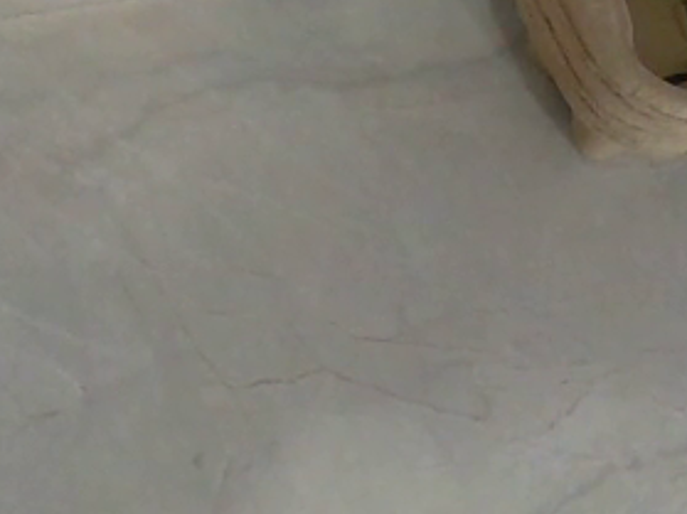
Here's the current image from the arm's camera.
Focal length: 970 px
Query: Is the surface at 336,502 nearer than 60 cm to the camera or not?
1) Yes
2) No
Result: 1
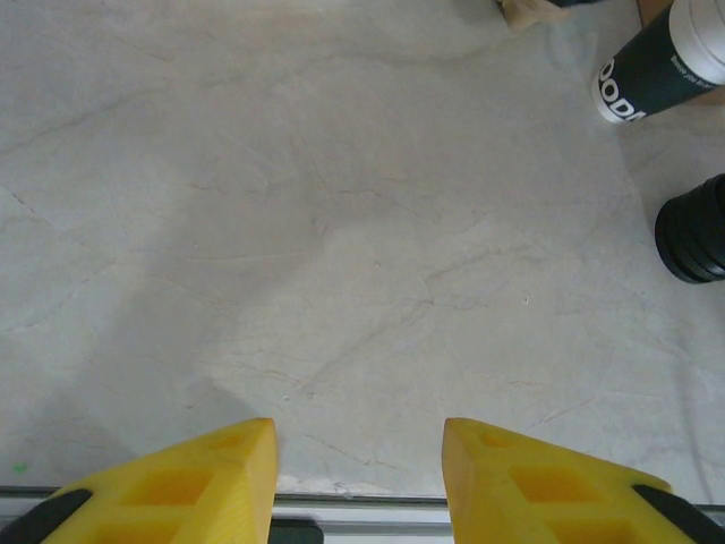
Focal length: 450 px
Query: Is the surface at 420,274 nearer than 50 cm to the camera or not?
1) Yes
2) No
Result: 1
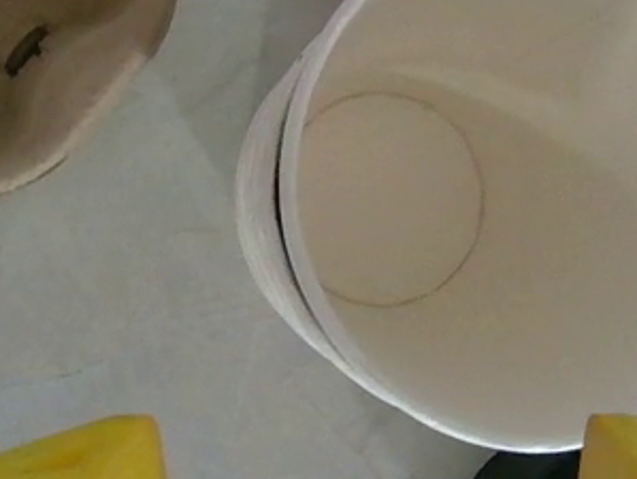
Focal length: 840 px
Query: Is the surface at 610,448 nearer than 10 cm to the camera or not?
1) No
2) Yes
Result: 2
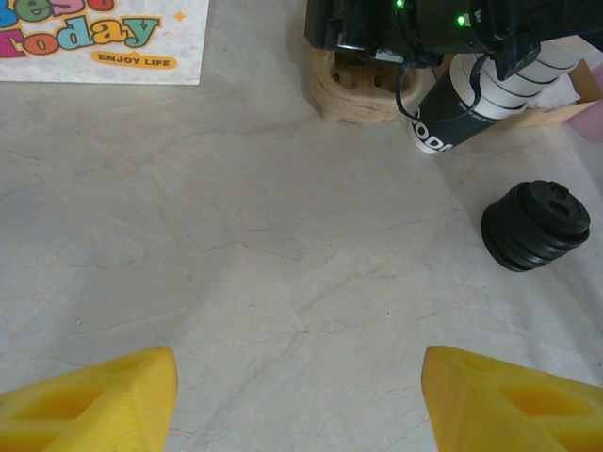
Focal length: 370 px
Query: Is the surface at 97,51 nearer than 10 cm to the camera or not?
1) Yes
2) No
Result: 2
